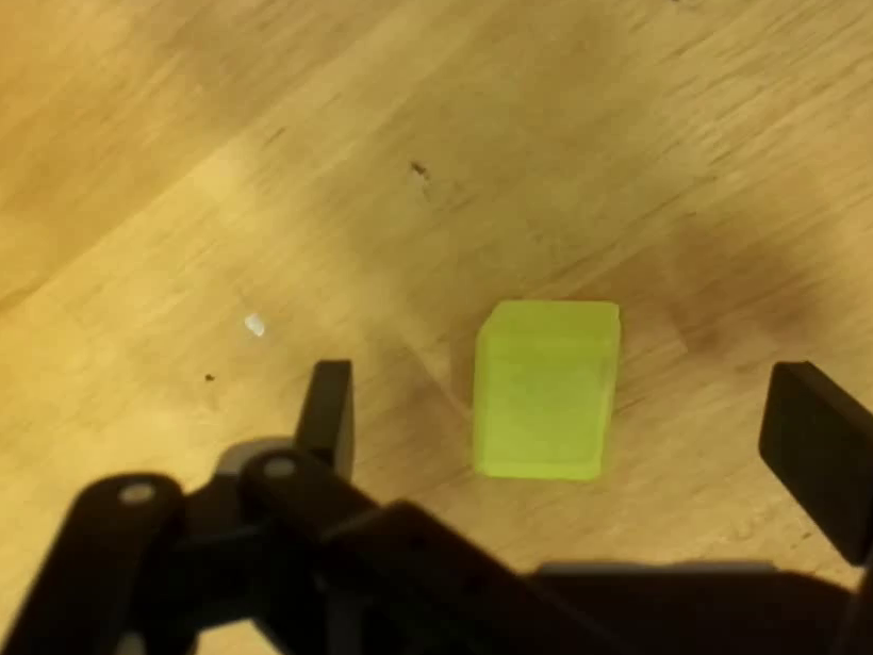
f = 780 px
physical length of the lime block:
4.2cm
the lime block width (real):
2.9cm
